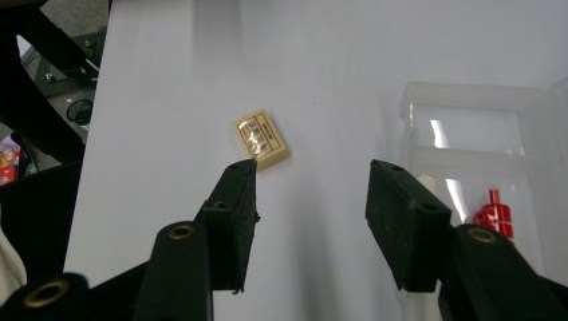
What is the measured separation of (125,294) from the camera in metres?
0.062

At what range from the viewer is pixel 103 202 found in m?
0.183

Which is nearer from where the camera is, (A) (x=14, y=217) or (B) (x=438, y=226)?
(B) (x=438, y=226)

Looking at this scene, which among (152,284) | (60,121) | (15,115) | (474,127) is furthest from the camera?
(60,121)

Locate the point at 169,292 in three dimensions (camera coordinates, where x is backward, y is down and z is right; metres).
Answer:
(-0.050, 0.023, -0.020)

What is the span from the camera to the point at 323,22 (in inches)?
8.84

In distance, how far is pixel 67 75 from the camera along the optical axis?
117.7 centimetres

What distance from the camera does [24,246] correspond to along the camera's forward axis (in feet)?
0.948

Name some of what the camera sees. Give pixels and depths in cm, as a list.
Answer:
- eraser [261, 139]: 17.3 cm

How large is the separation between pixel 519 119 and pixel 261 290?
0.179 meters

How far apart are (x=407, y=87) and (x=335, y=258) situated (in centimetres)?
11.7

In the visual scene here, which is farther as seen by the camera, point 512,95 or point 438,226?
point 512,95

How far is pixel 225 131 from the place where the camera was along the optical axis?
194 mm

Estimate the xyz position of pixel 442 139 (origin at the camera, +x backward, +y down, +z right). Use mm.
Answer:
(-173, -12, 95)

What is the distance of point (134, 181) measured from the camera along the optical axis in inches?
7.35

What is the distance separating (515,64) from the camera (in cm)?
18.9

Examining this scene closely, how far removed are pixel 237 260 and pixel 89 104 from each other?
1201 mm

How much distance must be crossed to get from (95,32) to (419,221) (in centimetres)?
162.2
